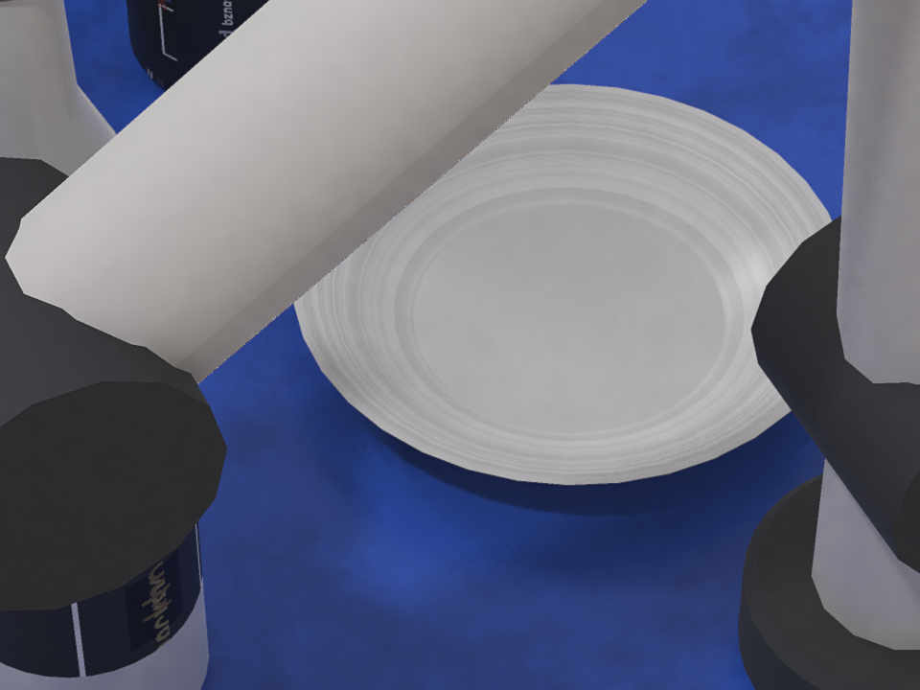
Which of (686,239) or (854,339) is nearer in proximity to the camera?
(854,339)

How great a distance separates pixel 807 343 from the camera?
1.003 m

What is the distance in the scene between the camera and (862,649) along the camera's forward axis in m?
1.059

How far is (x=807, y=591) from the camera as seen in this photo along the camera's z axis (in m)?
1.074

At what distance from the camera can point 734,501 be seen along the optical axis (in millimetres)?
1144

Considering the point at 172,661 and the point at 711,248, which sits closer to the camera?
the point at 172,661

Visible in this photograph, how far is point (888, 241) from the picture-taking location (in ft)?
3.081

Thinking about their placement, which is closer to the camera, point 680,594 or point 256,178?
point 256,178

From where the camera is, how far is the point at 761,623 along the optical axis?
3.508 ft

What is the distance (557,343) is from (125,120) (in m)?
0.189

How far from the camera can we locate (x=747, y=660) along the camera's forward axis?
108.8 cm

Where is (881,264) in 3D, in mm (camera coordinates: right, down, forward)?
(112, -22, 947)

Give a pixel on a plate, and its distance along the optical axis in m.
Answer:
(572, 294), 1.202 m

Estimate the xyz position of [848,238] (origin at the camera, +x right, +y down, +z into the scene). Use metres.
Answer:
(0.105, -0.029, 0.960)

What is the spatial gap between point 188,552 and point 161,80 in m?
0.275

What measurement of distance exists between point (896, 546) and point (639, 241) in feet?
0.841

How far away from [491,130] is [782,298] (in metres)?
0.206

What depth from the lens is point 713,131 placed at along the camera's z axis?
1229mm
